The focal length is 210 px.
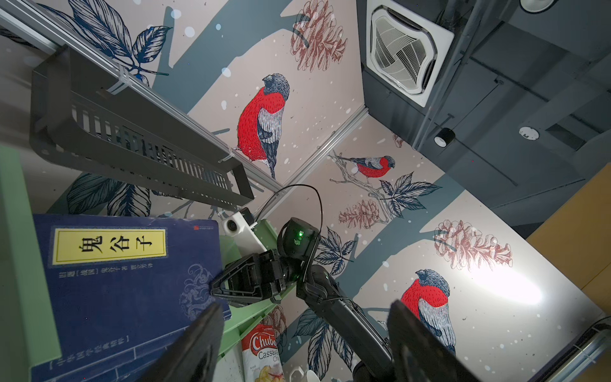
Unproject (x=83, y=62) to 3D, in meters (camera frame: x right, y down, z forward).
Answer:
(-0.289, -0.150, 0.280)

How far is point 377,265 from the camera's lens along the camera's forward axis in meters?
0.827

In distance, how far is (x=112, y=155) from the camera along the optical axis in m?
0.270

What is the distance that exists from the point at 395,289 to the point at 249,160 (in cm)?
68.5

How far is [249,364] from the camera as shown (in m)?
0.667

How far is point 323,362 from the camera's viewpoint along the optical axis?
814 mm

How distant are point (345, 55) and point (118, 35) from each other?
23.39 inches

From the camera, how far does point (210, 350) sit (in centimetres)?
8.2

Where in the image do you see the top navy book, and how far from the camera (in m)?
(115, 281), 0.212 m

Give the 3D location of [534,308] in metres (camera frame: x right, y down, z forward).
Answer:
(0.736, 0.366, 0.687)

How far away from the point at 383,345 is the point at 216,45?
25.86 inches

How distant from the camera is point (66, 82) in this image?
24.1cm

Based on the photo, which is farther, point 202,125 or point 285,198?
point 285,198

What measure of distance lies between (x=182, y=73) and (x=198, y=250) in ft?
1.086

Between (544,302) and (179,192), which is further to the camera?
(544,302)

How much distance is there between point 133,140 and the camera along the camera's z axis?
0.362 m

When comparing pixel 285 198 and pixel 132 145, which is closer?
pixel 132 145

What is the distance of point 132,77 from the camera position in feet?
1.101
